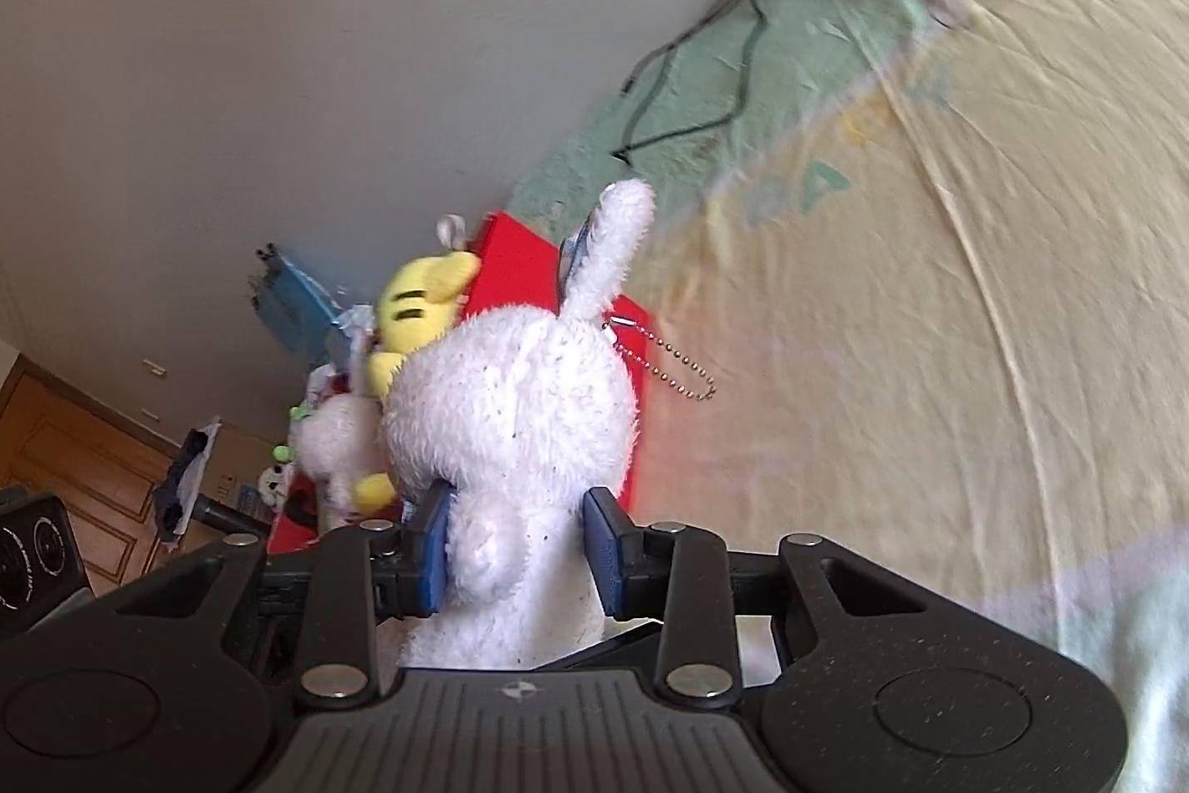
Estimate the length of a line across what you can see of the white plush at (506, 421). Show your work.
Physical span ~ 6.1 cm
Edges: (385, 411), (634, 432)
Apparent span = sqrt((634 - 385)**2 + (432 - 411)**2) = 250 px
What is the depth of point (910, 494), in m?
0.19
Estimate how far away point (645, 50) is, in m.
0.65
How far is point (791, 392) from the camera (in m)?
0.27
